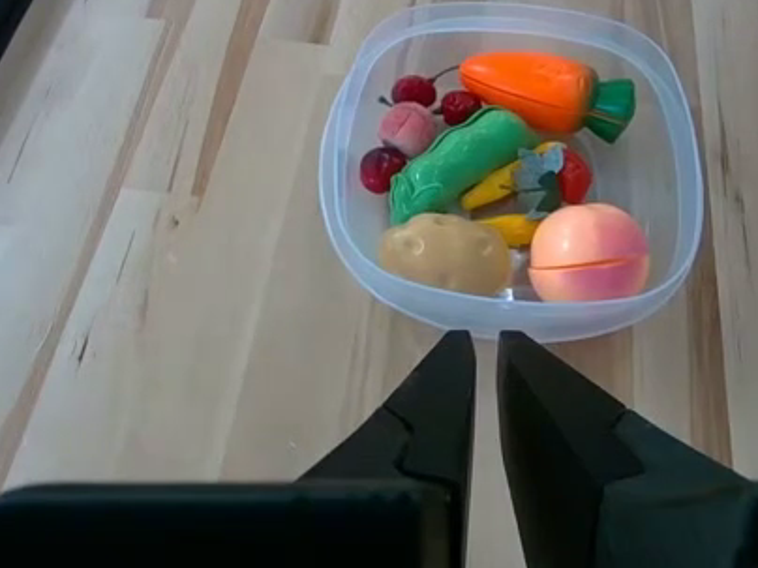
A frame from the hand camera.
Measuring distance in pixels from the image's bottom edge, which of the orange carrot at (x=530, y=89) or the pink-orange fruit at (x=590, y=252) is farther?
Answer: the orange carrot
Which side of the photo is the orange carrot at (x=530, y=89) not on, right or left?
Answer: left
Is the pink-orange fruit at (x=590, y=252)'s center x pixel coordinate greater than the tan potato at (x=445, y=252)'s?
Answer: yes
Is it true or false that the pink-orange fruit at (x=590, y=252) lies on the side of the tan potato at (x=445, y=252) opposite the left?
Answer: true
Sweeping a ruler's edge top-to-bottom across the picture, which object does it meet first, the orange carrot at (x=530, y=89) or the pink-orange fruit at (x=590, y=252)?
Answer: the orange carrot
